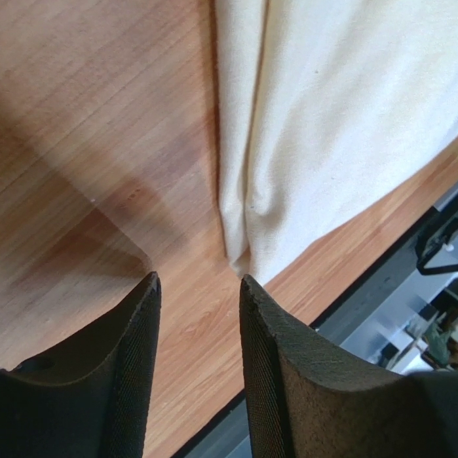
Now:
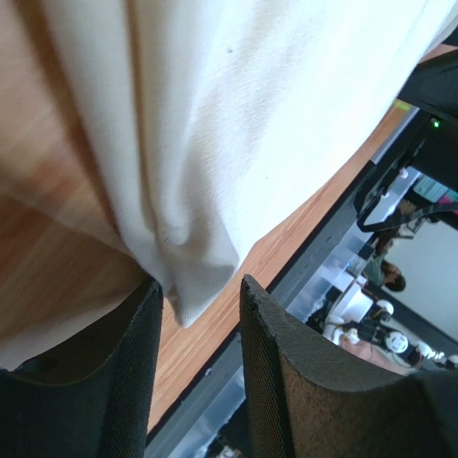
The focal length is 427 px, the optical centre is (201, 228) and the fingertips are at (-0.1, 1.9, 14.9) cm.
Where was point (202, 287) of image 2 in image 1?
[270, 256]
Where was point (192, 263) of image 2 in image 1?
[266, 232]
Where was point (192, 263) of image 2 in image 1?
[266, 232]
